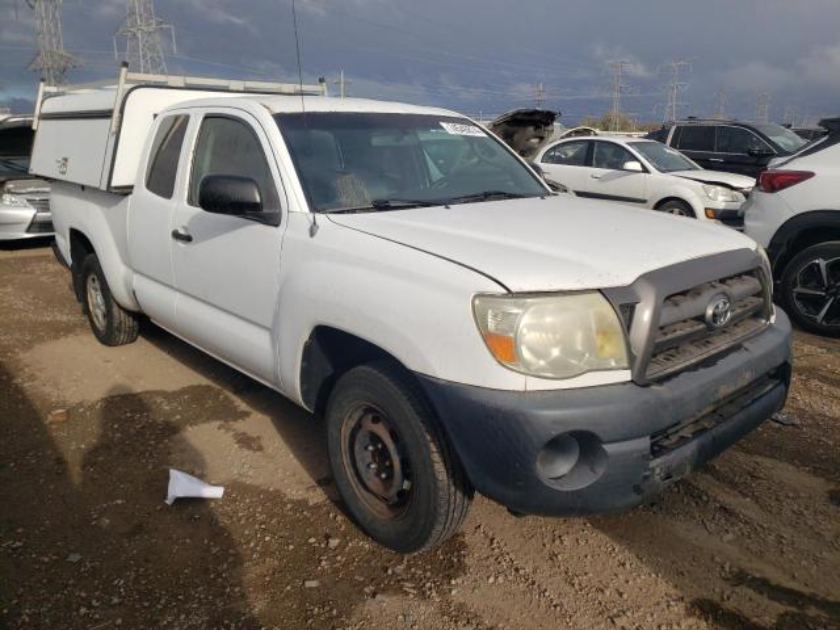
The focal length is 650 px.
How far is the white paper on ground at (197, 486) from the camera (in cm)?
321.3
